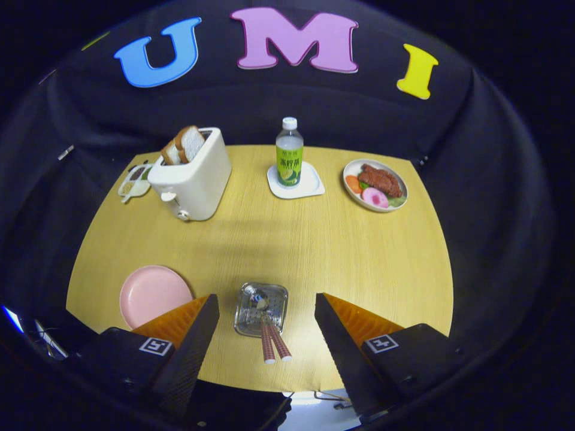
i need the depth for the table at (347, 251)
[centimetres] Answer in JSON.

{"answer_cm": 40.1}

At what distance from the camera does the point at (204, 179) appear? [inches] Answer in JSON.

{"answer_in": 15.6}

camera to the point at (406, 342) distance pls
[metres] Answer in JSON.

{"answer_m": 0.059}

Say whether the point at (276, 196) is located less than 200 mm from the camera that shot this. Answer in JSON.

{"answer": false}

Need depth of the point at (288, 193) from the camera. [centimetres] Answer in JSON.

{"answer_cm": 50.7}

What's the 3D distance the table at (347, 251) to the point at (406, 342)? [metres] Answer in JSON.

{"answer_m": 0.350}

